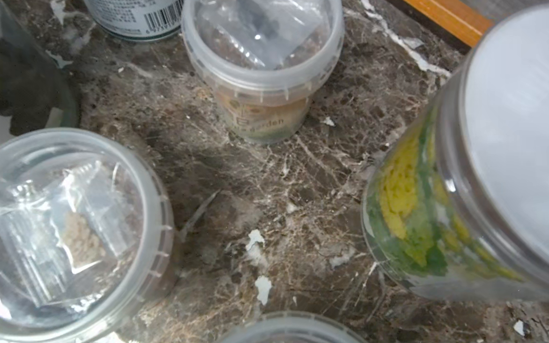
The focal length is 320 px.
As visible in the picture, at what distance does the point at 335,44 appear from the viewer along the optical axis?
0.445ft

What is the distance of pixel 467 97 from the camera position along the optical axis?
0.09 meters

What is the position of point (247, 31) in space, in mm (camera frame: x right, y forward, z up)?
(-11, 141, 55)

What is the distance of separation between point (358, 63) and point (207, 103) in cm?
9.9

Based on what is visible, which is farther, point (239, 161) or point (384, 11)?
point (384, 11)

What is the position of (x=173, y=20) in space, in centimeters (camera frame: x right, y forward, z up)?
(-6.1, 20.4, 8.4)

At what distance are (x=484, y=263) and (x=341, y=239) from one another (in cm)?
8.6

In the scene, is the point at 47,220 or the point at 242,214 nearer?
the point at 47,220

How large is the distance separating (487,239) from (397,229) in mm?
48

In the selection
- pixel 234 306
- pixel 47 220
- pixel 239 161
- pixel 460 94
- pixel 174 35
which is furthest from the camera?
pixel 174 35

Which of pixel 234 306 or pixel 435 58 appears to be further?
pixel 435 58

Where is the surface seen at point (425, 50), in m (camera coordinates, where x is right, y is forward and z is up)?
(0.101, 0.217, 0.075)

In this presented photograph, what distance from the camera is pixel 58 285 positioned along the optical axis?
103mm

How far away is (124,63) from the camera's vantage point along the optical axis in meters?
0.20

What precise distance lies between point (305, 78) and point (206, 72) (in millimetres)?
40

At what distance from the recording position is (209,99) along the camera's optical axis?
0.654 feet

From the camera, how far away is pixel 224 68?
129 millimetres

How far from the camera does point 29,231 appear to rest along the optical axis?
0.11m

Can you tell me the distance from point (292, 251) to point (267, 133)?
6.1cm

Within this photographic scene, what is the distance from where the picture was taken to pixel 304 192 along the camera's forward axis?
0.593ft

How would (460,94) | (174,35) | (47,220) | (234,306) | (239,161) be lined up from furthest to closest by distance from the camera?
(174,35)
(239,161)
(234,306)
(47,220)
(460,94)

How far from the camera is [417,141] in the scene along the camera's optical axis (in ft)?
0.37

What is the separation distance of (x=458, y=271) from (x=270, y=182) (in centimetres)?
10.4
